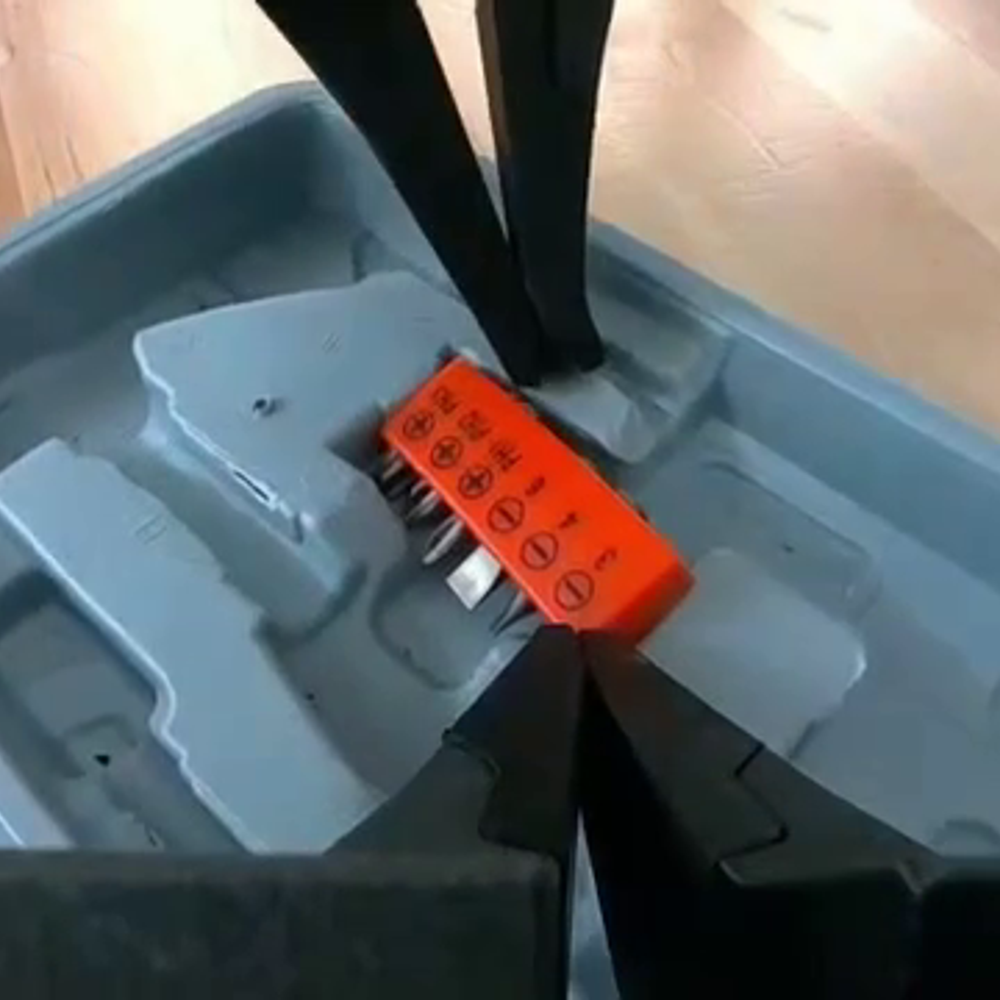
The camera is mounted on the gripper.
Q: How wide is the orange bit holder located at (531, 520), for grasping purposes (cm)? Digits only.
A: 1.8
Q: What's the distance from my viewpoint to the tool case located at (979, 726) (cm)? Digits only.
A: 12.1
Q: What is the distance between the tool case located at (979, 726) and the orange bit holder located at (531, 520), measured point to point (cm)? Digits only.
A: 6.7
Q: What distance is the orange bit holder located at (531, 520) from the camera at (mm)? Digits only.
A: 120
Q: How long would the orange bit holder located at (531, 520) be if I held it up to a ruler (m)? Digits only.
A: 0.048
